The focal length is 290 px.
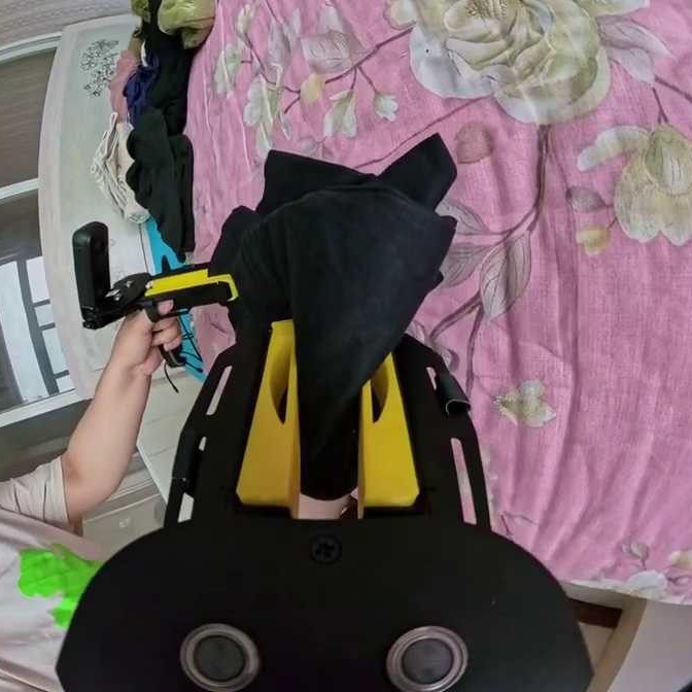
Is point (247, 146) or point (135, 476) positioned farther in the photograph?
point (135, 476)

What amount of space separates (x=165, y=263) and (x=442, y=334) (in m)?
1.286

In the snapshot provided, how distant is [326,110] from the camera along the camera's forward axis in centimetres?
25.3

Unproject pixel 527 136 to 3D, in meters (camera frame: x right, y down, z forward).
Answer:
(0.123, -0.134, 0.136)

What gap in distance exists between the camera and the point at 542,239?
0.518ft

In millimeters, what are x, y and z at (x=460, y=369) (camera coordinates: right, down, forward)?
(98, 21, 235)

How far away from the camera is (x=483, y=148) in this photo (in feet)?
0.531

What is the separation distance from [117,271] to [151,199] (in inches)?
25.17

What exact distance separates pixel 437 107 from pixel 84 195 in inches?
64.99

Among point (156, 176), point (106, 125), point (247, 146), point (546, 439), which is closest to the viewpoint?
point (546, 439)

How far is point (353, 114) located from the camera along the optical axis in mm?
234

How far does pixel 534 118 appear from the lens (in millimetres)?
125

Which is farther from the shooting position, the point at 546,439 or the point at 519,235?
the point at 546,439

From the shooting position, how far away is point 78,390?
106.4 cm

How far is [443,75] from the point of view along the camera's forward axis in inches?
6.22

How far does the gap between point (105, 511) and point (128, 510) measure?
27.2 cm

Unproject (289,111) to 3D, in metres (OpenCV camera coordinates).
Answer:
(-0.069, -0.298, 0.287)

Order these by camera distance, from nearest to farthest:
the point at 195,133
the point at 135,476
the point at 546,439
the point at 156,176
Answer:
1. the point at 546,439
2. the point at 195,133
3. the point at 156,176
4. the point at 135,476

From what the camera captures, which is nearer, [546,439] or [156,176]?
[546,439]

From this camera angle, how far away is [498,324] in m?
0.201

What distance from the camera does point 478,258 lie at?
0.197 meters

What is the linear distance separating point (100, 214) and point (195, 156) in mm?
993

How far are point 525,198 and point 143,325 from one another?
15.18 inches
